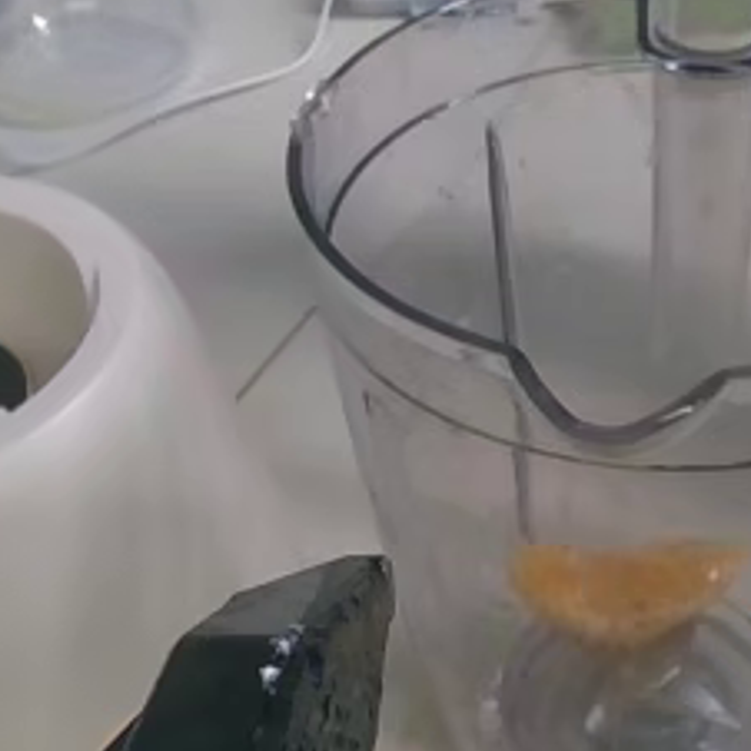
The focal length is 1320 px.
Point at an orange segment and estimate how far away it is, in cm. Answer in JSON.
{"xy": [623, 599], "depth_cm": 21.9}
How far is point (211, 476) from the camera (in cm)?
25.5
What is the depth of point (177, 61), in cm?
58.6
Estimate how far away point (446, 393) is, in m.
0.192
